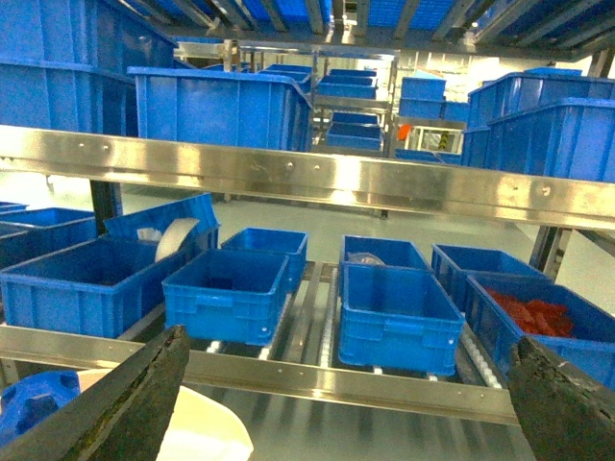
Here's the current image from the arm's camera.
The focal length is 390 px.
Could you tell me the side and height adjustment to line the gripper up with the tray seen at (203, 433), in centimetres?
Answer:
It needs 10.5 cm to the left and 23.3 cm down.
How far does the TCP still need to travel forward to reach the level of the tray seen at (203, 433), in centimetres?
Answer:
Roughly 11.7 cm ahead of the tips.
